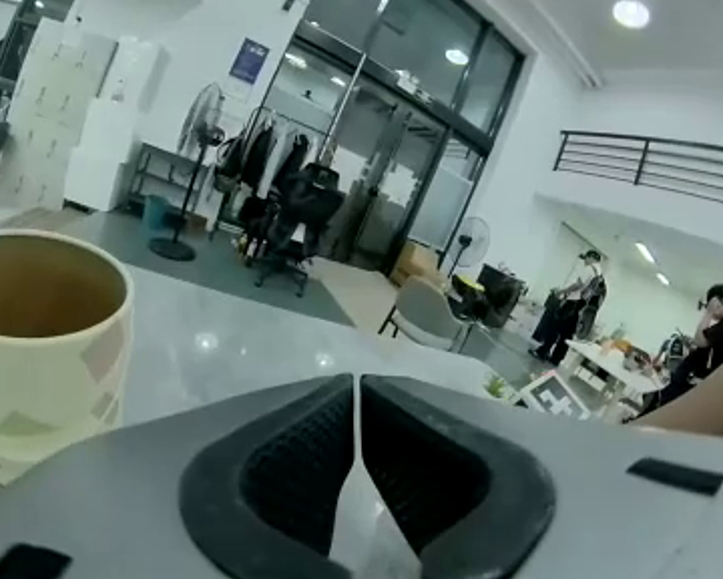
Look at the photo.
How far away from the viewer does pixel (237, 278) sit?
The depth is 2.49 meters.

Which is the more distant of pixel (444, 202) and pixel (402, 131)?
Pixel (444, 202).

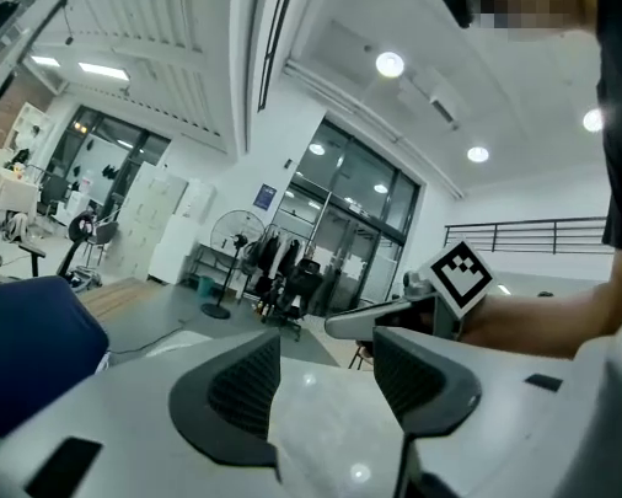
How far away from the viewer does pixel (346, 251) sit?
The depth is 4.35 meters.

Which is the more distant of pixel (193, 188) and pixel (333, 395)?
Pixel (193, 188).

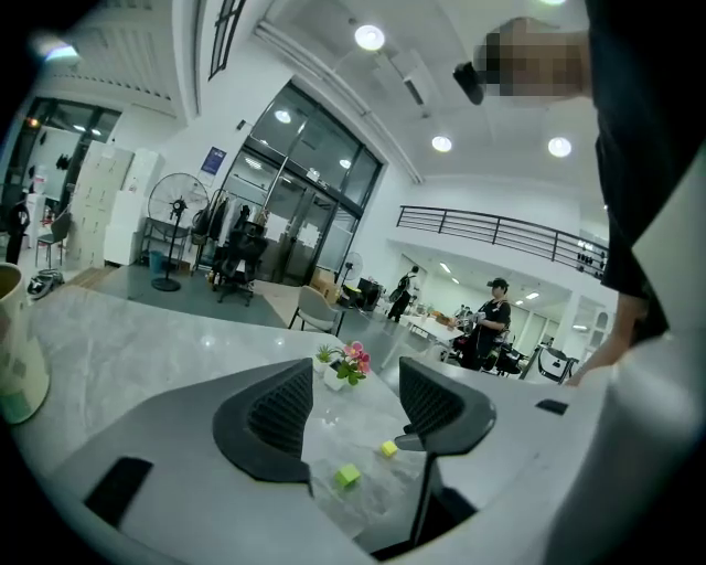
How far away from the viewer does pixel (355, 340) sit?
The depth is 2.55 meters.

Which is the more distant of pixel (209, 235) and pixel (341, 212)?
Pixel (341, 212).

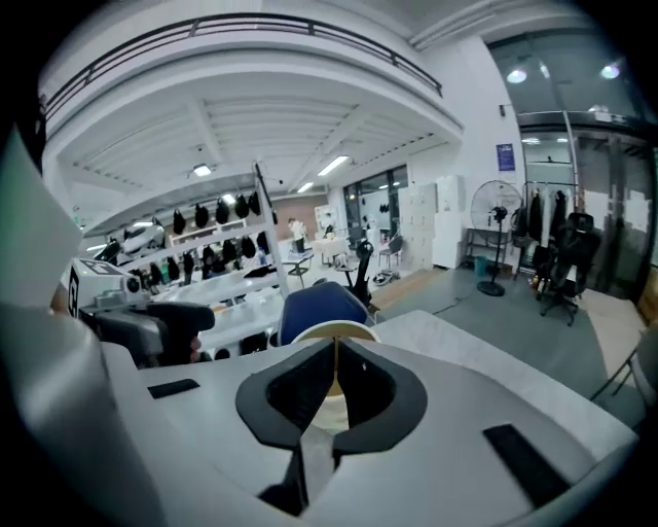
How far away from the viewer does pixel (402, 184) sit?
The depth is 3.90 meters.

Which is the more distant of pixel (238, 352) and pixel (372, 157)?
Pixel (372, 157).

